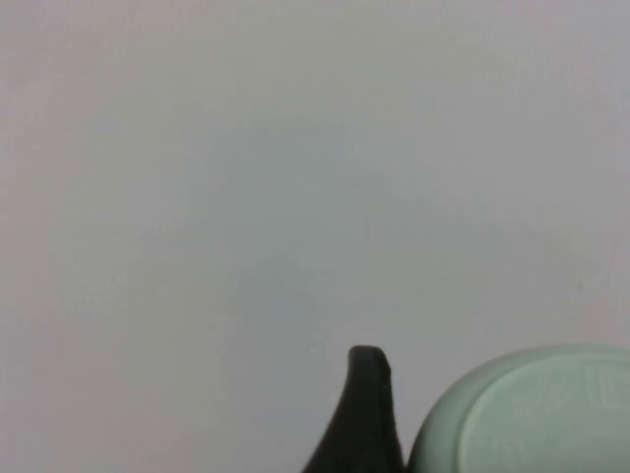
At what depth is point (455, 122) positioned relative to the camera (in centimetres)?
29.5

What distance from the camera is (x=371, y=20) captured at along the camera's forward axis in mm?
297

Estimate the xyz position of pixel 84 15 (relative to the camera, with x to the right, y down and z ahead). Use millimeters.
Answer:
(-116, -113, 302)

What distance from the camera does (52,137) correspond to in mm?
302

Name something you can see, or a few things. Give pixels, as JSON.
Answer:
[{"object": "pale mint-green cup", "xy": [536, 414]}]

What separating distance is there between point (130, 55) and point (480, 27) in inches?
6.83

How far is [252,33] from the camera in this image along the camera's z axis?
11.77 inches

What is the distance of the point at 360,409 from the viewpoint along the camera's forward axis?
0.296ft

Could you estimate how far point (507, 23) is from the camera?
0.966 ft

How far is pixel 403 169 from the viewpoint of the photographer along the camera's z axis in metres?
0.295

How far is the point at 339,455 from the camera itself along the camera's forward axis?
0.254ft

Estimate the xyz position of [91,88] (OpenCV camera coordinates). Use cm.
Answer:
(-11.3, -7.7, 30.1)

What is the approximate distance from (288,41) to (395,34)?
0.053 metres
